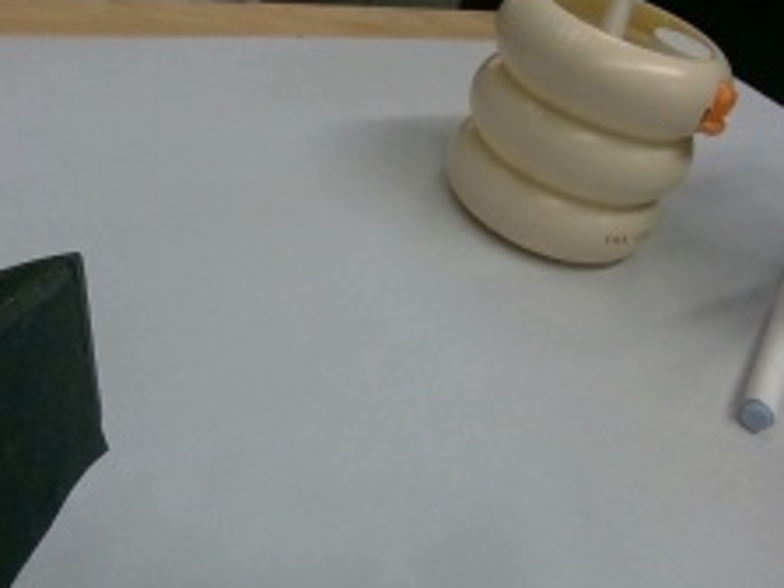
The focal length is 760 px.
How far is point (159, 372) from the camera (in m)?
0.22
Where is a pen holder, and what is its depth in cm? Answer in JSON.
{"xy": [593, 103], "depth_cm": 28.8}
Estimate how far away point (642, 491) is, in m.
0.24
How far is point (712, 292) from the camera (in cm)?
35.7
